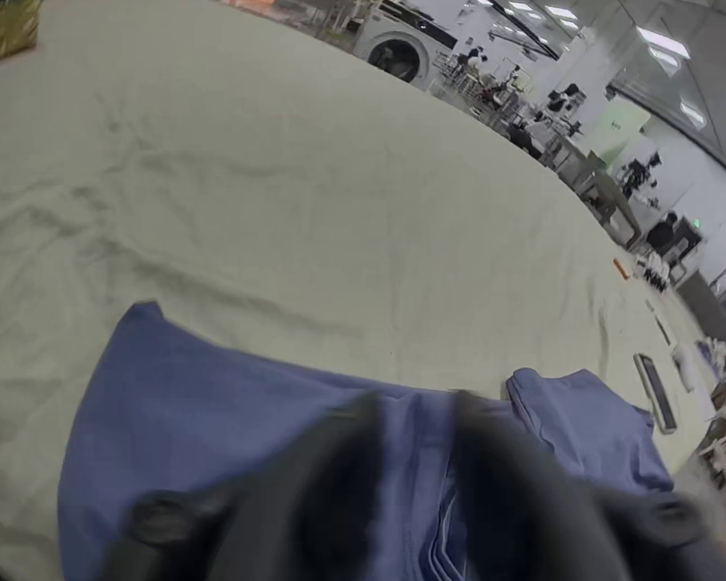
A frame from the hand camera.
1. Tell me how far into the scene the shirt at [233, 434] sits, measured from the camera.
10.1 cm
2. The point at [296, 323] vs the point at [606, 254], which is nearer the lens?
the point at [296, 323]
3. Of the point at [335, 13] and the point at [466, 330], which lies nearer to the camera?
the point at [466, 330]
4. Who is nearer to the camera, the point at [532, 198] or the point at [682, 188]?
the point at [532, 198]
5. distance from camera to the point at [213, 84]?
31.5 cm
